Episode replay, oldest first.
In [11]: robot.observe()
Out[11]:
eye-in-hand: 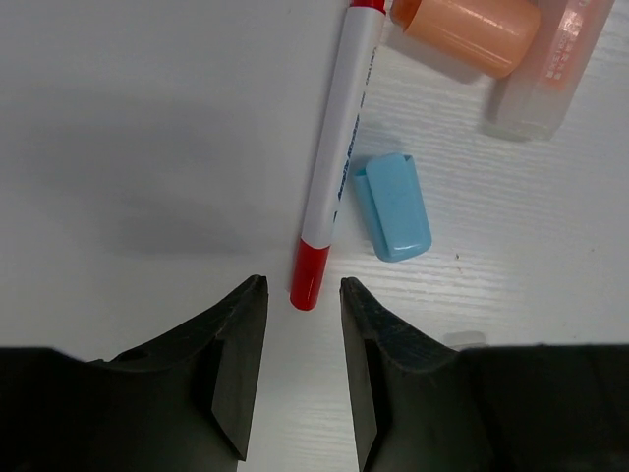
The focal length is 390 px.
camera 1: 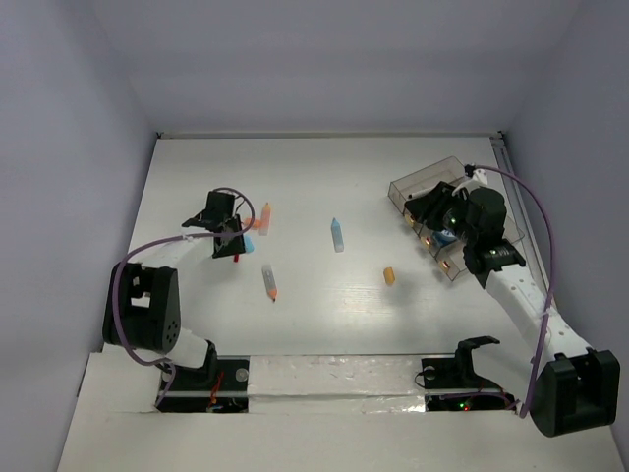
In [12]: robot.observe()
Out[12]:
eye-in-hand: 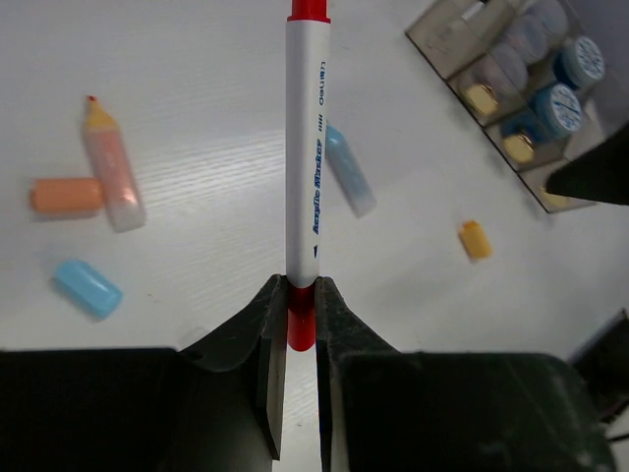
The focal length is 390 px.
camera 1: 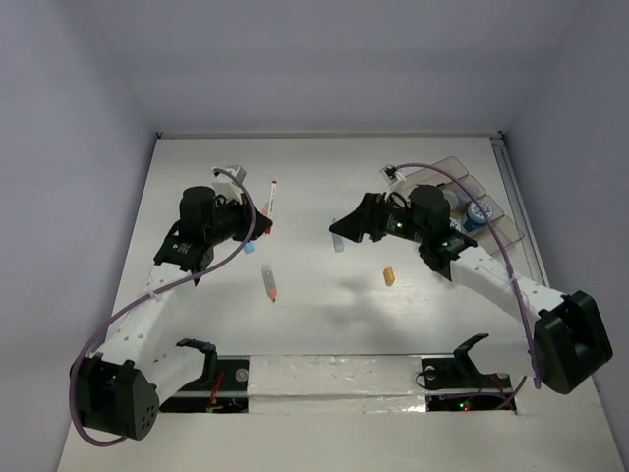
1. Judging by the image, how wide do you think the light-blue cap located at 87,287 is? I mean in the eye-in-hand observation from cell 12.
Approximately 2.7 cm
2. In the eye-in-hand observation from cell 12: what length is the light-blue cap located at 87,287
Approximately 4.6 cm
